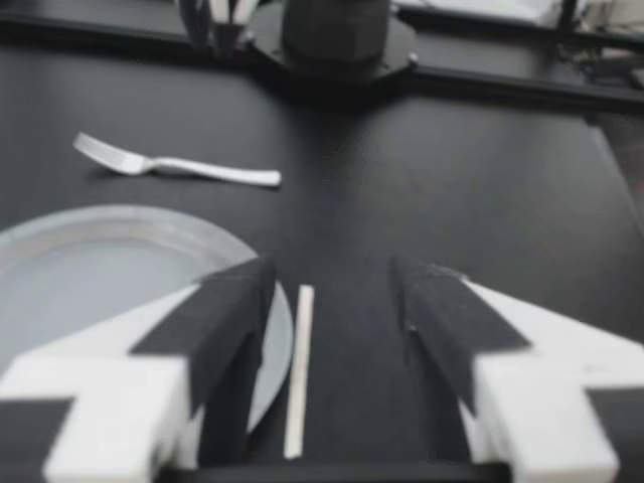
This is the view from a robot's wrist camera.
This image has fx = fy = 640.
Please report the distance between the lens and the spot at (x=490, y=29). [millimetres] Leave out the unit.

860

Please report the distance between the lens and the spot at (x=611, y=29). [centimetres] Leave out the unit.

90

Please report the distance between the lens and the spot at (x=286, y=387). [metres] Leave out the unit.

0.43

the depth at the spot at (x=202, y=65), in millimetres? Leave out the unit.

719

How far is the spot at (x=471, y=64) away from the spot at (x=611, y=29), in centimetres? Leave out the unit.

26

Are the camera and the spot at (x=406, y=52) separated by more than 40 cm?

yes

